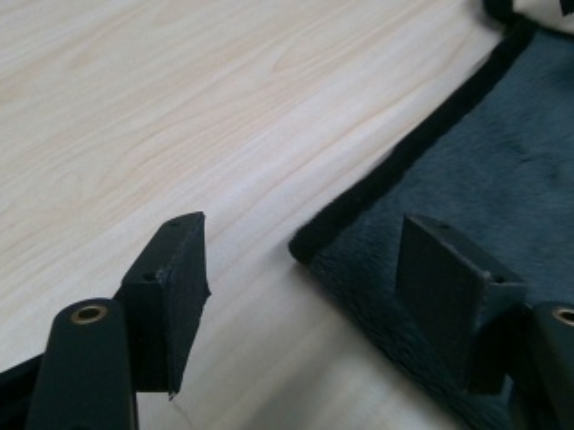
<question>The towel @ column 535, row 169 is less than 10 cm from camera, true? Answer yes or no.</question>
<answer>no</answer>
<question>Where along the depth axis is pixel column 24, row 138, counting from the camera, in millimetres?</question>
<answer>Around 158 mm.</answer>
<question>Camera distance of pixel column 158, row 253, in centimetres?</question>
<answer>It's 7.9 cm away.</answer>
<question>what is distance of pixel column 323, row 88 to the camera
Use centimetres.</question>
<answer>Roughly 18.1 cm.</answer>
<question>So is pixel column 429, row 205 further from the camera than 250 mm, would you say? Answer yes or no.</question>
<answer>no</answer>
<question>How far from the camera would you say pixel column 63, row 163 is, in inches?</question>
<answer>That's 6.0 in.</answer>
